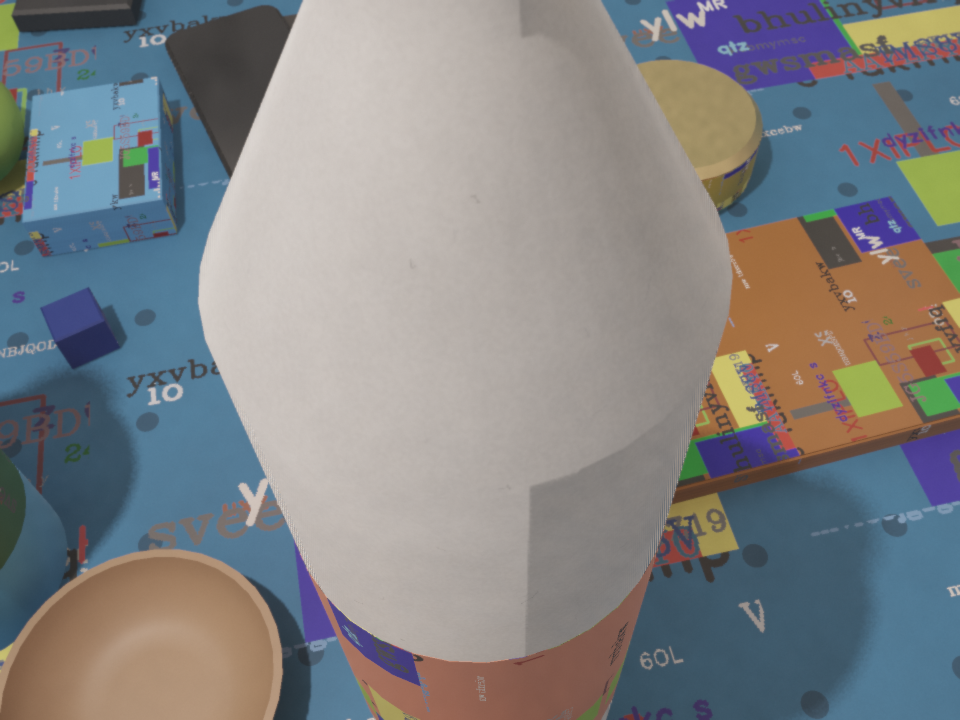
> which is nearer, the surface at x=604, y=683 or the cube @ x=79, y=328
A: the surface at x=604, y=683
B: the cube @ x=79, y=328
A
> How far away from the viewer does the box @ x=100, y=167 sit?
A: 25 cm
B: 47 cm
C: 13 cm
B
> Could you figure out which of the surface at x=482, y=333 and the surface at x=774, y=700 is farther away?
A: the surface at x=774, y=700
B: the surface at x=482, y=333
A
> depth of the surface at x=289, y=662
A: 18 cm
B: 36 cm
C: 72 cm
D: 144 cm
B
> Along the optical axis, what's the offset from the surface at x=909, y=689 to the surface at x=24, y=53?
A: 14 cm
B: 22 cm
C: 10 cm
B
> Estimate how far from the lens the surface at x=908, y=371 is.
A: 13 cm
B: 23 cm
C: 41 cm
C
